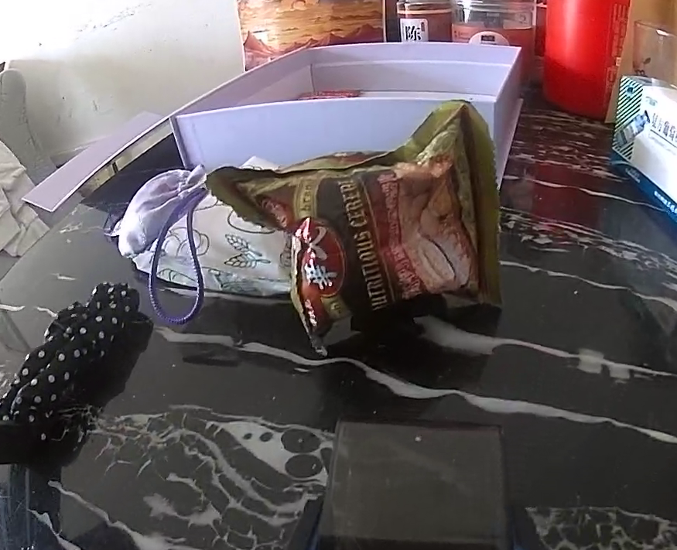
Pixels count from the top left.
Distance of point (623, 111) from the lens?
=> Its depth is about 27.7 cm.
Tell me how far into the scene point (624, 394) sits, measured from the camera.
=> It's about 14.9 cm away.
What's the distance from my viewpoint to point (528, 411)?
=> About 15.2 cm.
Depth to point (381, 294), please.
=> Depth: 16.2 cm.
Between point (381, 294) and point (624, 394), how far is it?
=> roughly 9.8 cm
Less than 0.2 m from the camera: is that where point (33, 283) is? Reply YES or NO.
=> NO
